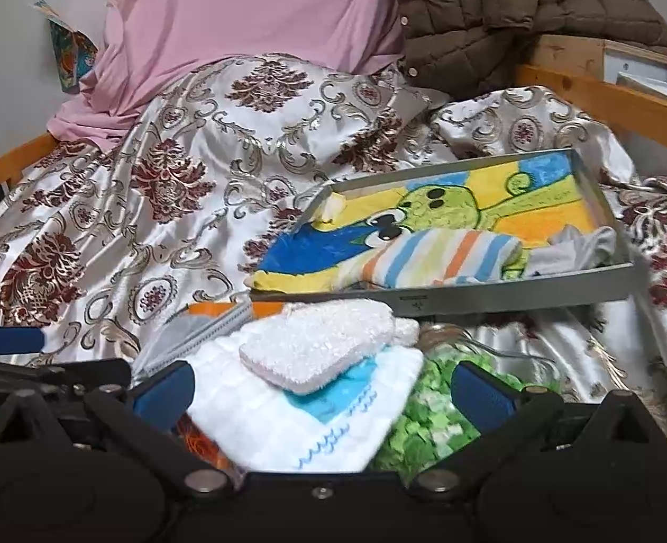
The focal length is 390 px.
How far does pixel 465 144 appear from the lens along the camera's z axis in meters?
0.562

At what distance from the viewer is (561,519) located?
43 millimetres

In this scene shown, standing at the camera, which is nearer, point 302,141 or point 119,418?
point 119,418

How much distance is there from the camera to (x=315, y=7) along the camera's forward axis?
885mm

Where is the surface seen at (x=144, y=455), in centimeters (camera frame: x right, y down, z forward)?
(-3.5, 3.4, 6.1)

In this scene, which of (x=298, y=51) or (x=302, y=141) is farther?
(x=298, y=51)

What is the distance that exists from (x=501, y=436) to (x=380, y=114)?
0.611 metres

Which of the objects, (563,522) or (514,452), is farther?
(514,452)

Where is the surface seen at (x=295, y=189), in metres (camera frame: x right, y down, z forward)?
(-0.057, -0.123, 0.581)

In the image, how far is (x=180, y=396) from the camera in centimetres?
11.3

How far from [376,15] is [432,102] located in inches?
18.79

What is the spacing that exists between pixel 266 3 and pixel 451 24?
519 millimetres

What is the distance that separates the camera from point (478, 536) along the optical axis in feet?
0.146

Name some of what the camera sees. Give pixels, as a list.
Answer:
- grey metal tray (513, 299)

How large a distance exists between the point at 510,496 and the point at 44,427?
9.0cm

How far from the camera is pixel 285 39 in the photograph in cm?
91.9

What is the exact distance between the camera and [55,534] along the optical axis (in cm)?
3.6

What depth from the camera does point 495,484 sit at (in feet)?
0.174
